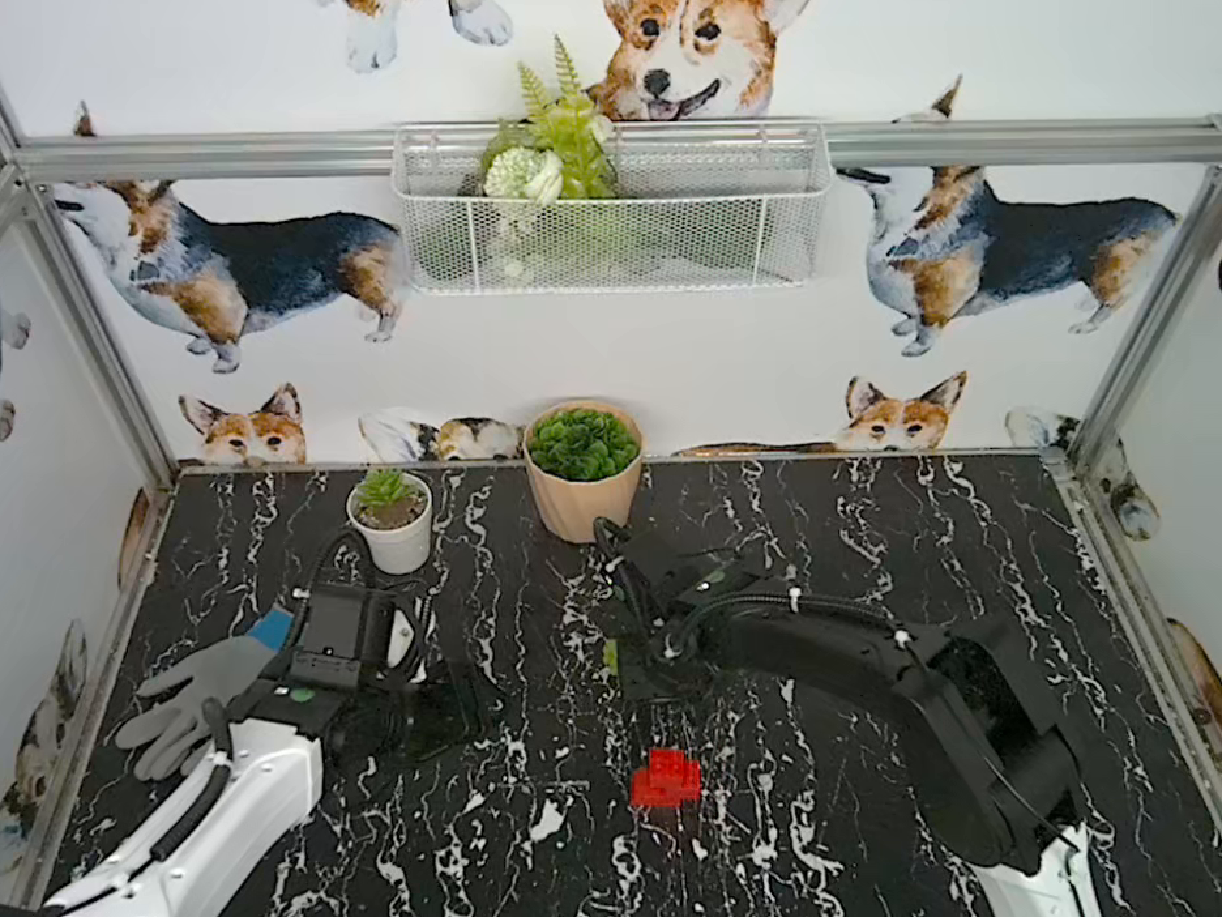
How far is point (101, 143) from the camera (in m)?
0.947
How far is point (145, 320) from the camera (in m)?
1.110
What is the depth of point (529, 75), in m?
0.816
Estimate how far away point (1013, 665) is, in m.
0.594
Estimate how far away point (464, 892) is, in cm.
89.3
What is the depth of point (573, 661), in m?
1.054
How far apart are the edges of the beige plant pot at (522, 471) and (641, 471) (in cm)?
13.1
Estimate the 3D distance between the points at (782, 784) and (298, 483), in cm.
69.8
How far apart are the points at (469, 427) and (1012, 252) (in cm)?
67.3
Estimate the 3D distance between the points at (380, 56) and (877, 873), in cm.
88.4
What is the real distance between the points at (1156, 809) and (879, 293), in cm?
61.0
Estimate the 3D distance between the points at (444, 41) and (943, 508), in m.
0.769
